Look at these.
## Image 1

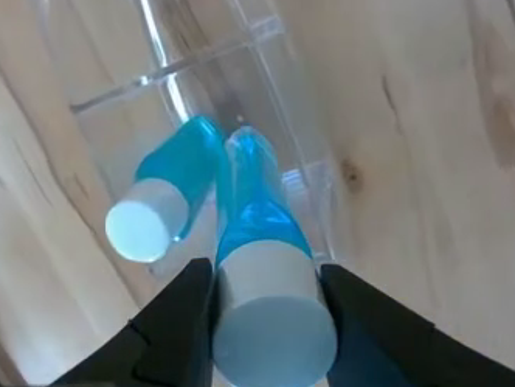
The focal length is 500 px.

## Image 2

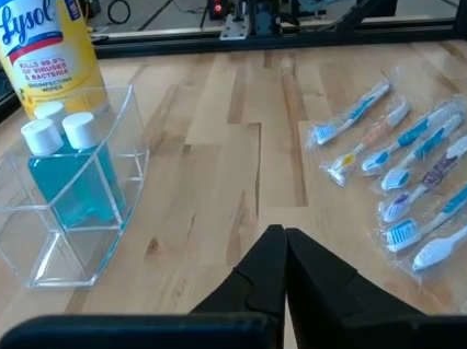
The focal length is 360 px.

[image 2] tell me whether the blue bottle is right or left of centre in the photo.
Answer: Left
